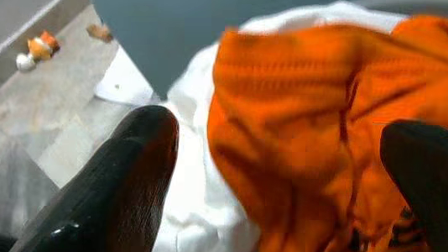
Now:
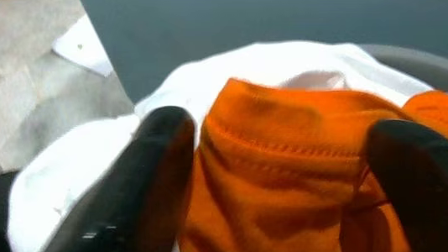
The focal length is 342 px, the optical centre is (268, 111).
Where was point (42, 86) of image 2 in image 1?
[93, 129]
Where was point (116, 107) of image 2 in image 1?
hidden
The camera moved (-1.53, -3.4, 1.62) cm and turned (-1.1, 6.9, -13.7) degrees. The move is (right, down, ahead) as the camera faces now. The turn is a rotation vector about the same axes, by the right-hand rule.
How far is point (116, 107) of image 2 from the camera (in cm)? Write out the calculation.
Match in image 1: hidden, so can't triangulate
Estimated depth ≈ 88.7 cm
